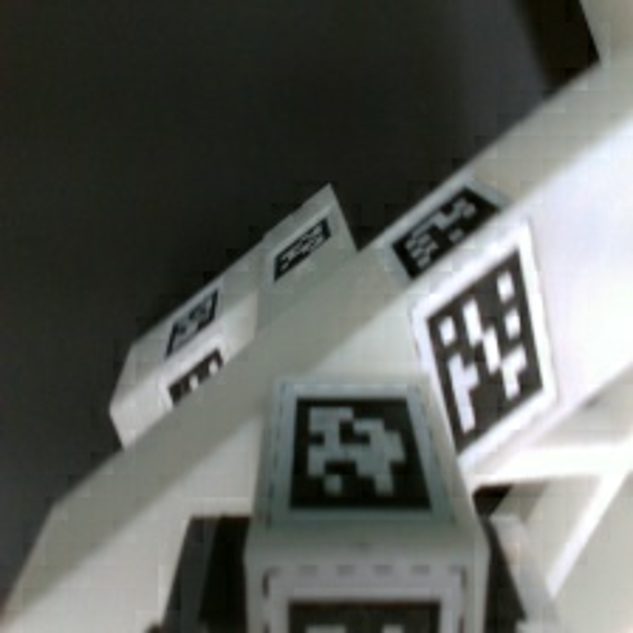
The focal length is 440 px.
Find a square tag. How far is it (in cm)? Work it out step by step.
Position in the image: (481, 340)
Opposite edges: (421, 355), (543, 332)
Size in the image = sqrt((543 - 421)**2 + (355 - 332)**2) = 124 px
Actual size ~ 2.8 cm
Distance = focal length * actual size / size in the image = 440 * 2.8 / 124 = 9.9 cm
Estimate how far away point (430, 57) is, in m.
0.181
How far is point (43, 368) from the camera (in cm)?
18.9
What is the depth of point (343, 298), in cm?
11.1
